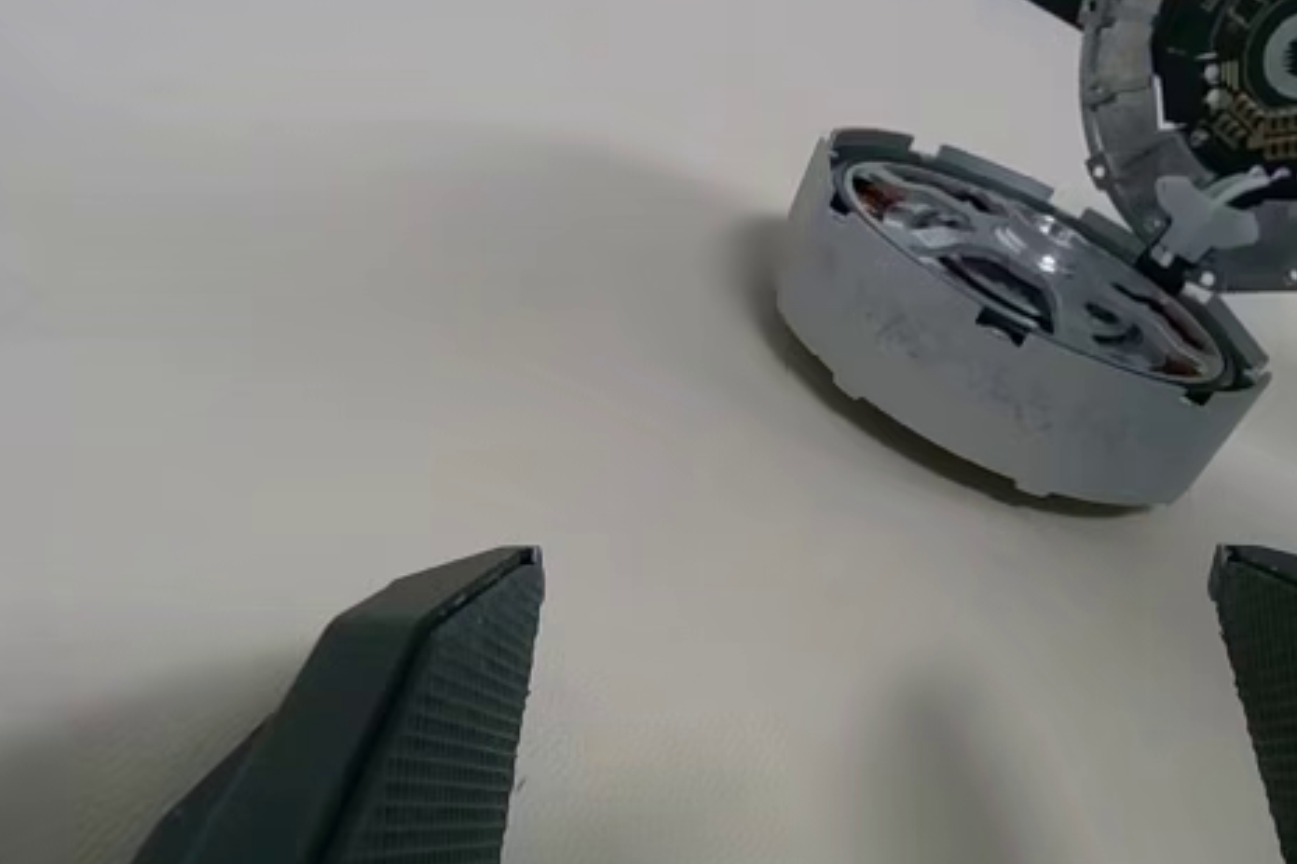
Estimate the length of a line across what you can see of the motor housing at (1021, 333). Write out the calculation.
Physical size ≈ 9.4 cm
Edges: (791, 208), (1223, 442)
Size in the image = sqrt((1223 - 791)^2 + (442 - 208)^2) = 491 px
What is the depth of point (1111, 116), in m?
0.23
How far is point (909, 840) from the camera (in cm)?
13.2
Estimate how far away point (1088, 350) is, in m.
0.18
